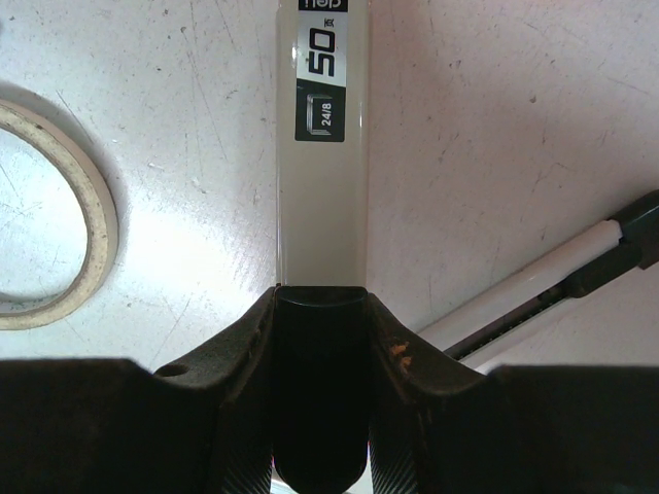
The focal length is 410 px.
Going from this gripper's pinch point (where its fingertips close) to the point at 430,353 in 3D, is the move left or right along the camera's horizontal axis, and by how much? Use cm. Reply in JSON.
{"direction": "right", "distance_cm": 2.5}

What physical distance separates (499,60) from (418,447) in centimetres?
14.9

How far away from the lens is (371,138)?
162mm

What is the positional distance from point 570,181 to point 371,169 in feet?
0.281

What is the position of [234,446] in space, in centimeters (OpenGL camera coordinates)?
(-1.8, -3.7, -7.6)

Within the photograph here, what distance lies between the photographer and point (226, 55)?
0.496ft

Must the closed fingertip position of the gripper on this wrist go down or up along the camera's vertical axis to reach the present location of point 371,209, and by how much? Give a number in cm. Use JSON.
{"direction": "up", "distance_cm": 3.5}

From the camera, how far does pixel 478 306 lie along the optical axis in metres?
0.178

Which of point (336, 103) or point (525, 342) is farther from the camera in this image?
point (525, 342)

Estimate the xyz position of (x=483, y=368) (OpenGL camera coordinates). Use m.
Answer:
(0.073, -0.056, -0.192)

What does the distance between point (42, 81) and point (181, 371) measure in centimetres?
13.7

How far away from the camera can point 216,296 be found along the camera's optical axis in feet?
0.584

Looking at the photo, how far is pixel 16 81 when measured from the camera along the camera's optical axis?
5.91 inches

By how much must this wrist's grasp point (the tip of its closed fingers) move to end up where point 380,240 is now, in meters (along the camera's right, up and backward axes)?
(0.024, 0.022, -0.025)

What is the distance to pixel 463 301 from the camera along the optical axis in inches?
7.26

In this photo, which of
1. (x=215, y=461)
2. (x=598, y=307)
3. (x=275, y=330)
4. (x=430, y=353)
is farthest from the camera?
(x=598, y=307)

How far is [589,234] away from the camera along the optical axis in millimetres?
172

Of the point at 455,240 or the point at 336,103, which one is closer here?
the point at 336,103

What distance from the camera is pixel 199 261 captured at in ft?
0.568

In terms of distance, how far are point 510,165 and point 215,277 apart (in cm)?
13.3

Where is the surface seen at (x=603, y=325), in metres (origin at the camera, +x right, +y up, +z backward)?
(0.131, -0.035, -0.192)

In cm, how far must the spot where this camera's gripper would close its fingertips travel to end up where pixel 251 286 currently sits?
4.2

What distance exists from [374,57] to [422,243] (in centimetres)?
7.7

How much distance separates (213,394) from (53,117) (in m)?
0.146

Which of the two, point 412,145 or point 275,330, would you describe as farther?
point 412,145

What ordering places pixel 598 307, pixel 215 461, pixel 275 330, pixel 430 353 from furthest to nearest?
pixel 598 307 → pixel 275 330 → pixel 430 353 → pixel 215 461

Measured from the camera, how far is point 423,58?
15.5cm
